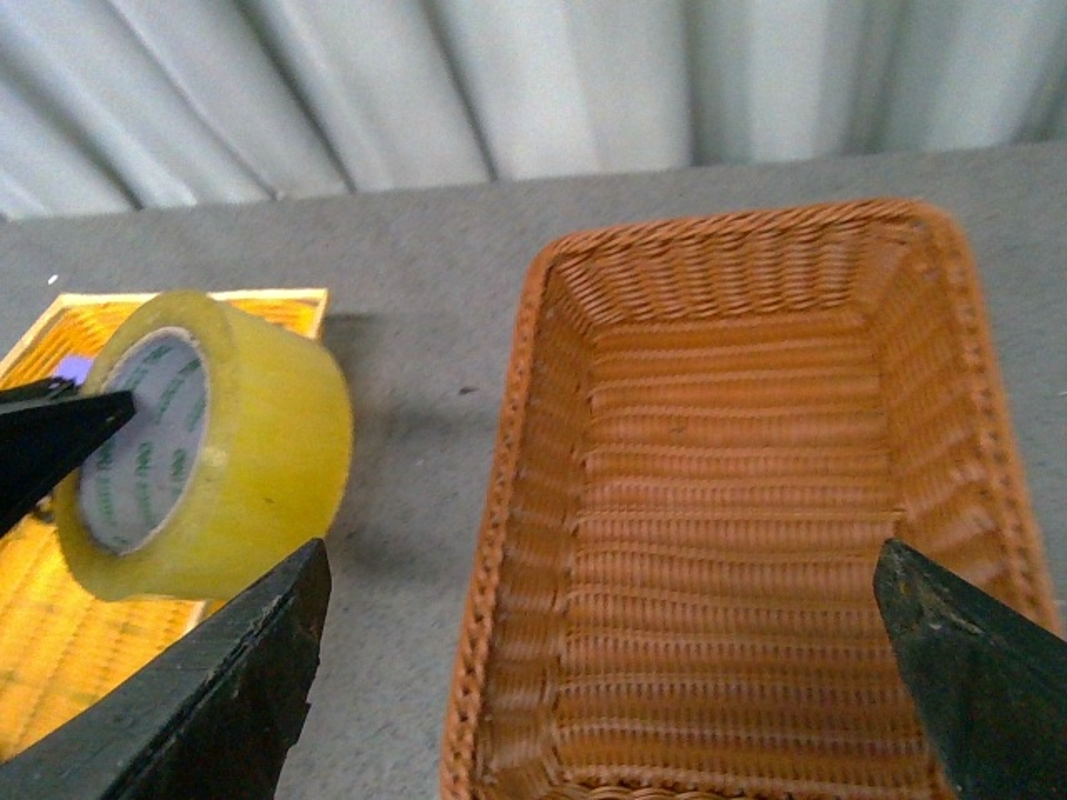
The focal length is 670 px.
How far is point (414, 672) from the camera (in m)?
0.372
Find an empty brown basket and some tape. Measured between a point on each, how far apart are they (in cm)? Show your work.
Empty brown basket: pixel (752, 499), depth ≈ 36.2 cm
Tape: pixel (250, 452), depth ≈ 21.7 cm
Difference in the image plane ≈ 21.5 cm
Depth difference = 36.2 - 21.7 = 14.5 cm
Distance = √(difference in the image plane² + depth difference²) = √(21.5² + 14.5²) = 25.9 cm
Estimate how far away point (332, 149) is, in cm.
59.2
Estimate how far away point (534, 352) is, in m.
0.391
